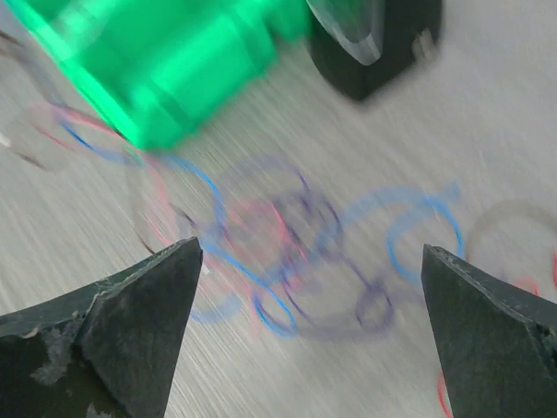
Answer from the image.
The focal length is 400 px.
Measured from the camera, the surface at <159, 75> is 0.332 m away.
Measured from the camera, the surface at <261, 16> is 0.341 m away.
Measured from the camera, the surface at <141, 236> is 0.385 m away.
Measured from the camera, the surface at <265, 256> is 0.352 m away.
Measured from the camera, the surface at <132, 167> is 0.411 m away.
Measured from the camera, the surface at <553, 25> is 0.358 m away.
